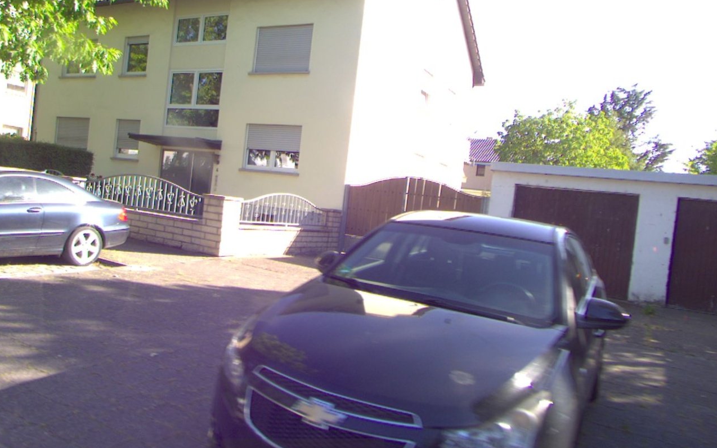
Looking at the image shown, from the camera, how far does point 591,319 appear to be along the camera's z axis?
3.19 m

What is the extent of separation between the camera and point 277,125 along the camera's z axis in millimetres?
15919

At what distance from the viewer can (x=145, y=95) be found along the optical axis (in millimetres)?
18258

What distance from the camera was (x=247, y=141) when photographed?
16.4m

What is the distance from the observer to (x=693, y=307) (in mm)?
11704

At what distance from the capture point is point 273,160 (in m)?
16.0

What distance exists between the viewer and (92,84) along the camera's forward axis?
63.7 ft

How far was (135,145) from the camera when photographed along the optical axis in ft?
60.8

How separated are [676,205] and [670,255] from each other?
3.22 ft

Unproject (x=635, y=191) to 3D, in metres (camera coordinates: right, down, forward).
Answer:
(5.67, -0.66, 11.98)

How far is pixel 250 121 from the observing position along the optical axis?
1627 cm

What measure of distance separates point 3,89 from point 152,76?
47.2 ft

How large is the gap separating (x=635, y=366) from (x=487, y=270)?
97.4 inches

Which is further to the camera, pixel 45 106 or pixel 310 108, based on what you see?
pixel 45 106

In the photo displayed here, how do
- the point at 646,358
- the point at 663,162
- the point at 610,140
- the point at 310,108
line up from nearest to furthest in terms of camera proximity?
1. the point at 646,358
2. the point at 310,108
3. the point at 610,140
4. the point at 663,162

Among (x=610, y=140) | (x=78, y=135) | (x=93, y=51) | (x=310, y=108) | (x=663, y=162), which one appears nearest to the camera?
(x=93, y=51)

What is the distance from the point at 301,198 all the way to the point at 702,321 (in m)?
8.29

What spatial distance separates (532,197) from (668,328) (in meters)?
4.40

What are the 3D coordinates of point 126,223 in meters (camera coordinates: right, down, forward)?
(-4.03, -0.01, 9.31)

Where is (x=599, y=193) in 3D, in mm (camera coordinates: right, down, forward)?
(5129, -626, 12415)

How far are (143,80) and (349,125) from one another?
8.17 m

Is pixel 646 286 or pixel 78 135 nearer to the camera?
pixel 646 286
